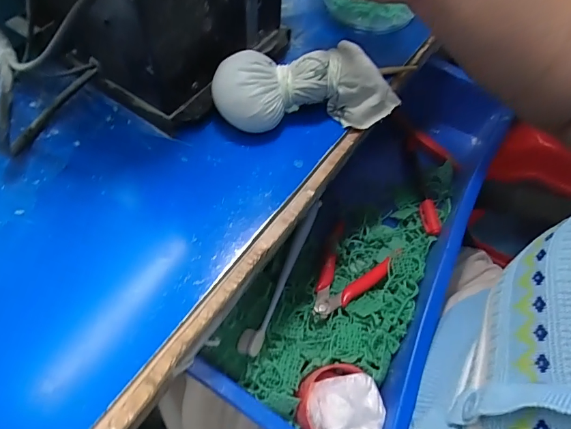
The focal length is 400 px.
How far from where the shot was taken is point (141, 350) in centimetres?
35.0

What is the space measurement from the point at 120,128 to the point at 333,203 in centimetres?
23.7

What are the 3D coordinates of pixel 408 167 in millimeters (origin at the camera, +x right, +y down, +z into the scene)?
(150, -57, 491)

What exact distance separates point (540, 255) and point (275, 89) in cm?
20.3

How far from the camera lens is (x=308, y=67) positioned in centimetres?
29.8

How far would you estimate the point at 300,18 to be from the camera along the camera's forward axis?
402 millimetres

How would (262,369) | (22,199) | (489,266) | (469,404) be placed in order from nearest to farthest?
1. (469,404)
2. (22,199)
3. (262,369)
4. (489,266)

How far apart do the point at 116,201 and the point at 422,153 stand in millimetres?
363

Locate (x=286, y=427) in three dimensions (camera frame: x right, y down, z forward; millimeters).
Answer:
(1, 154, 289)

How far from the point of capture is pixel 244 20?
32.5 centimetres

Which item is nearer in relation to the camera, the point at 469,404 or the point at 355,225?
the point at 469,404

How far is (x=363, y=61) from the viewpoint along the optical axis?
12.21 inches

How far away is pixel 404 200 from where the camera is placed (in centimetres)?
46.6

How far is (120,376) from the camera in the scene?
34.0 centimetres

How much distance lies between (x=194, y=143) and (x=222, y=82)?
5.4cm

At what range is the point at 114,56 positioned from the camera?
0.29 meters

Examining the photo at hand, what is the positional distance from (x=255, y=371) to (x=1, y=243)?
219 mm

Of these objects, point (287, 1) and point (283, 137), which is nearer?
point (283, 137)

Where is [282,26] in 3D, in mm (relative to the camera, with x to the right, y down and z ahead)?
(-3, -179, 380)

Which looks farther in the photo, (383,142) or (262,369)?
(383,142)

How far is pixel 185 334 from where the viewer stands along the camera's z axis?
24.0cm

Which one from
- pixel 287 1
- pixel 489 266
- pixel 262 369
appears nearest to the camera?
pixel 262 369

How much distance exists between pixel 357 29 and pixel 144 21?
228mm
